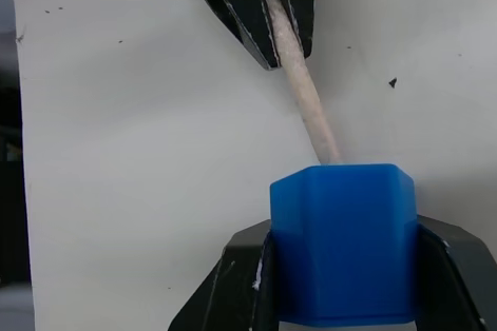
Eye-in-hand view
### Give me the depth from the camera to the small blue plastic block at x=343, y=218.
The depth is 7.8 cm.

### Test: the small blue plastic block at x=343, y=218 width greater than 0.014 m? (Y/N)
Y

